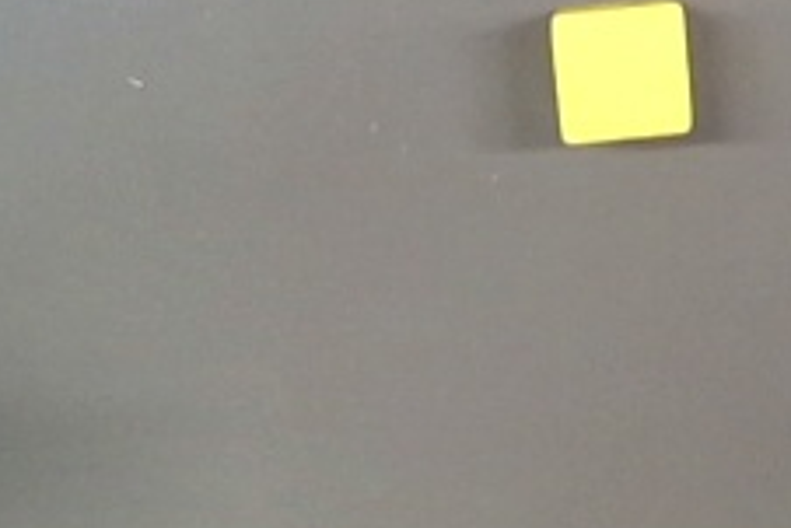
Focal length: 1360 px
> To be centred horizontally in the shot, must the yellow block at (621, 54) move to the right or to the left?
left
> The gripper's maximum opening is 30 millimetres. Is the yellow block at (621, 54) too wide to go between the fingers?
yes
